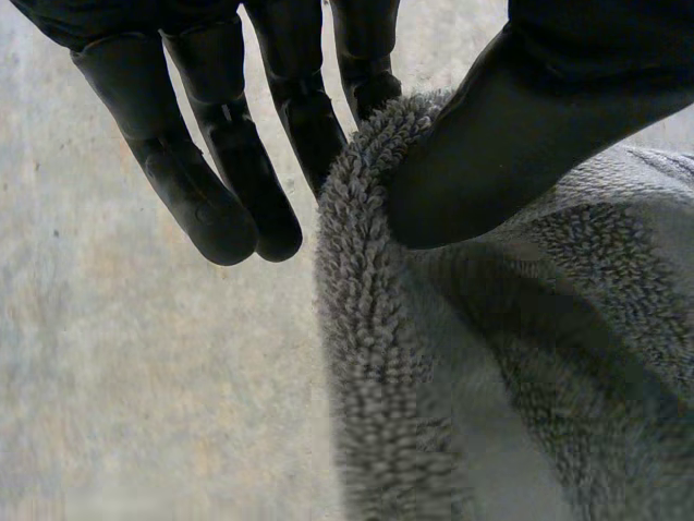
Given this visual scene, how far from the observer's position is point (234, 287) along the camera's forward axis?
0.58 metres

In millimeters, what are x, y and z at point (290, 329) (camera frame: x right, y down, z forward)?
(-77, 94, 579)

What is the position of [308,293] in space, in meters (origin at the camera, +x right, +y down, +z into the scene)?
(-0.053, 0.046, 0.592)

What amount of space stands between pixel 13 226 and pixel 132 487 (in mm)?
363

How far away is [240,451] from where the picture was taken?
54.5 cm

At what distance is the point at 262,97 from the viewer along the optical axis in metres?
0.62

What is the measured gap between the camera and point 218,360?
558 mm

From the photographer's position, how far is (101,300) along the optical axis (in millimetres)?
546

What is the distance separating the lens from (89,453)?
20.33 inches

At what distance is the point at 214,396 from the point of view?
550 mm

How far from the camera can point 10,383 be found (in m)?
0.51

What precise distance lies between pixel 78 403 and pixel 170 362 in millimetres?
116

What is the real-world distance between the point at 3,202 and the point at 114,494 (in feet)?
1.29

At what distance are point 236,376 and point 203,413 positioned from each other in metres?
0.06
